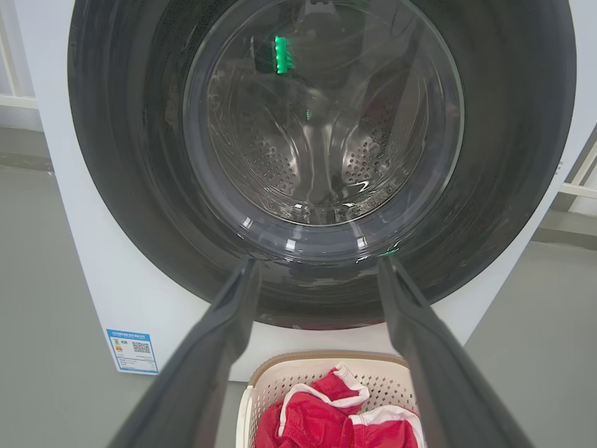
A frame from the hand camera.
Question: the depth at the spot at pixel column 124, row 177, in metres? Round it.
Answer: About 0.35 metres

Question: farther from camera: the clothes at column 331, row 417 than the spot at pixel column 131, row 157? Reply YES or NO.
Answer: YES

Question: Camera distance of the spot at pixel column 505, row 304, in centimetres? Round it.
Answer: About 87 centimetres

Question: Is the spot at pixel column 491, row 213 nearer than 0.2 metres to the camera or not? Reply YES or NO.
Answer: NO

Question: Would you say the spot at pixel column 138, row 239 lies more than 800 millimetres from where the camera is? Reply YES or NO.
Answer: NO

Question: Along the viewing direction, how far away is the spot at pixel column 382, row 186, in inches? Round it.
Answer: About 16 inches

